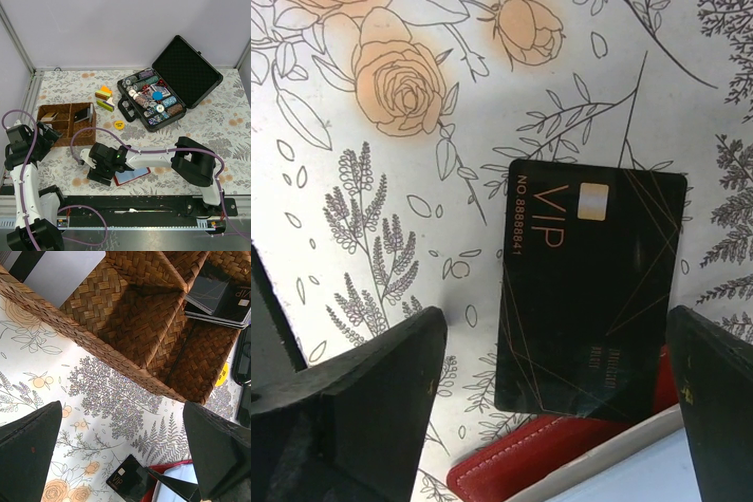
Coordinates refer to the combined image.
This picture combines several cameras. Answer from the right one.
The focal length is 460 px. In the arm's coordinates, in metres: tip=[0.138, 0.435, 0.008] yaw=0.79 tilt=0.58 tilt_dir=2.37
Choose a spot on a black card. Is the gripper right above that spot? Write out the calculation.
Black card: pixel (591, 296)
Where the gripper would land: (555, 313)
Gap right in the image ≈ 0.012 m
Gap up in the image ≈ 0.006 m
Image right, in the arm's axes = (cos(yaw), sin(yaw)) = (cos(0.79), sin(0.79)) = (0.704, 0.710)
Image up, in the arm's axes = (-sin(yaw), cos(yaw)) = (-0.710, 0.704)
Move = gap right × image right + gap up × image up = 0.012 × (0.704, 0.710) + 0.006 × (-0.710, 0.704) = (0.004, 0.013) m
Target = tip + move = (0.138, 0.435) + (0.004, 0.013) = (0.142, 0.448) m
Distance to move = √(0.004² + 0.013²) = 0.014 m
Lined up (within 0.02 m)? 0.014 < 0.02, so yes
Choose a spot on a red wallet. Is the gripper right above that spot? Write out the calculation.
Red wallet: pixel (528, 470)
Where the gripper would land: (555, 313)
Gap right in the image ≈ -0.010 m
Gap up in the image ≈ -0.064 m
Image right, in the arm's axes = (cos(yaw), sin(yaw)) = (cos(0.79), sin(0.79)) = (0.704, 0.710)
Image up, in the arm's axes = (-sin(yaw), cos(yaw)) = (-0.710, 0.704)
Move = gap right × image right + gap up × image up = -0.010 × (0.704, 0.710) + (-0.064) × (-0.710, 0.704) = (0.038, -0.052) m
Target = tip + move = (0.138, 0.435) + (0.038, -0.052) = (0.176, 0.383) m
Distance to move = √(0.038² + (-0.052)²) = 0.064 m
Lined up (within 0.02 m)? 0.064 ≥ 0.02, so no
